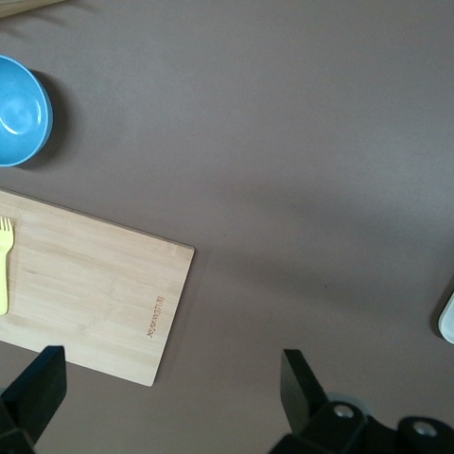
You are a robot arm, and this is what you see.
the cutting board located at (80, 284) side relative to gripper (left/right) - left
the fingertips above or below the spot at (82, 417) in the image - above
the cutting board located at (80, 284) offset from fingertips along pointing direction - 379 mm
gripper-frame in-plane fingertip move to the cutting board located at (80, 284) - left by 163 mm, down by 51 mm
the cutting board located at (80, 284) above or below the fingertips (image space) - above
